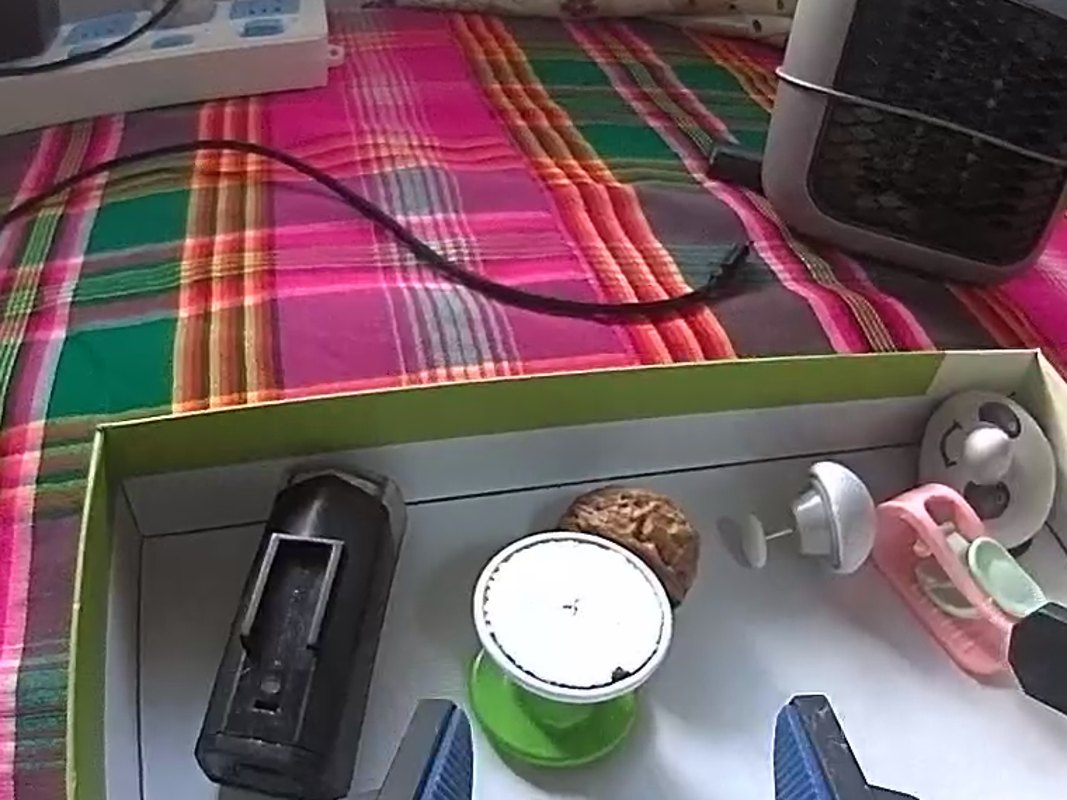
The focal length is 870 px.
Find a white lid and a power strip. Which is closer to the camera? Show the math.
White lid: at (569, 612), depth ≈ 14.6 cm
Power strip: at (266, 42), depth ≈ 31.1 cm
Depths: 14.6 < 31.1
Closer to the camera: white lid
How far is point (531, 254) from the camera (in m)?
0.27
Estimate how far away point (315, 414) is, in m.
0.17
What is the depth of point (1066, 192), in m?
0.28
